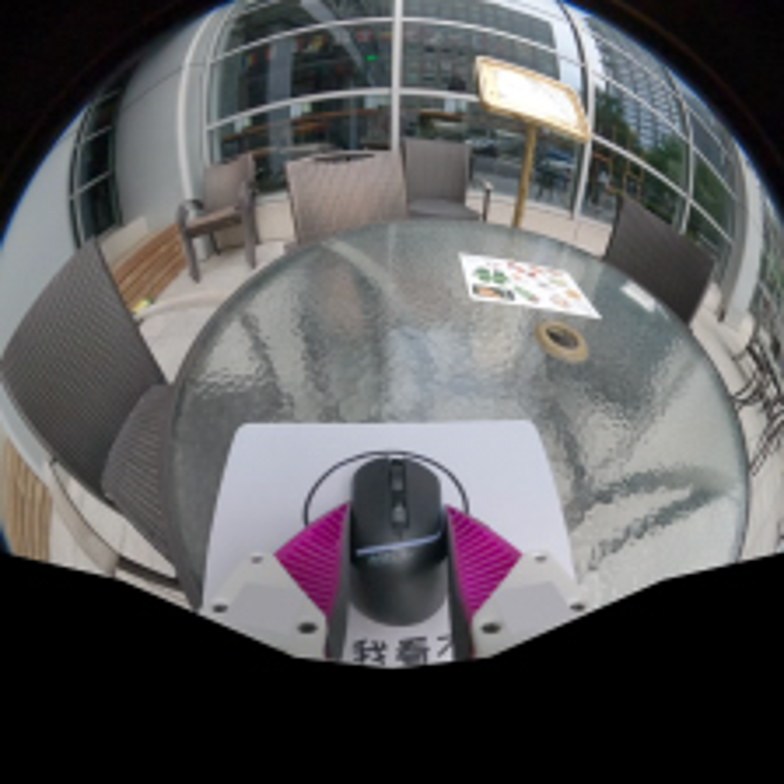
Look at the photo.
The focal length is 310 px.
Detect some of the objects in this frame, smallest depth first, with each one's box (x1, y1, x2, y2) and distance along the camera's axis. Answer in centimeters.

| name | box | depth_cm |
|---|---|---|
| tape roll | [536, 322, 588, 364] | 33.7 |
| sticker sheet | [462, 256, 602, 318] | 43.5 |
| brown wicker chair | [287, 150, 406, 245] | 101.9 |
| brown wicker chair | [402, 136, 494, 220] | 189.9 |
| brown wicker chair | [175, 154, 259, 280] | 192.2 |

